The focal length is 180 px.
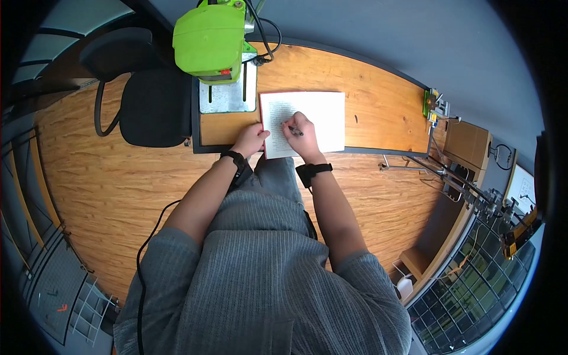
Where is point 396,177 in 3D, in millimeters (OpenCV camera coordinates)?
(1601, 2, 1956)

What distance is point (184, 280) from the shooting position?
0.207m

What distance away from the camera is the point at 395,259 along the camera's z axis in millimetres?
3119

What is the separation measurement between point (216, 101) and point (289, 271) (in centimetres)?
48.0

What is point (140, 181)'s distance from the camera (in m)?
1.383

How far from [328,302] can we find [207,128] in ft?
1.838

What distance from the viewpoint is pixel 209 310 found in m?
0.173

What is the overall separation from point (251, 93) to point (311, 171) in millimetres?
285

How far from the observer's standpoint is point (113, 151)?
1.195 m

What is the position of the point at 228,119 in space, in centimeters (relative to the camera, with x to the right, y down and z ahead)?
(-13.8, -18.6, 54.4)

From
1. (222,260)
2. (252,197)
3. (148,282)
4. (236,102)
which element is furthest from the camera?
(236,102)

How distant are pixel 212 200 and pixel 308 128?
0.300m

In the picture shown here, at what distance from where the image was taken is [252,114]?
556 mm

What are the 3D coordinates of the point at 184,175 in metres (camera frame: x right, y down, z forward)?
(-0.757, -0.020, 1.445)

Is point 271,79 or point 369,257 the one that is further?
point 271,79

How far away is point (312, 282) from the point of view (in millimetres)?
242

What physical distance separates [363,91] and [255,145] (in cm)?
47.6

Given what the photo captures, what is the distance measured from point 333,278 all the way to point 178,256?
0.244 meters

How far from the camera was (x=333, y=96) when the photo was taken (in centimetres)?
54.6

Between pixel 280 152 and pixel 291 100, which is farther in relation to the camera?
pixel 280 152

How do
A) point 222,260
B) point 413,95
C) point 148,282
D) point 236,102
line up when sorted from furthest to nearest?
point 413,95 → point 236,102 → point 222,260 → point 148,282

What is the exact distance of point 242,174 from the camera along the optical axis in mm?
491

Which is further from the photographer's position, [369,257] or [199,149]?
[199,149]
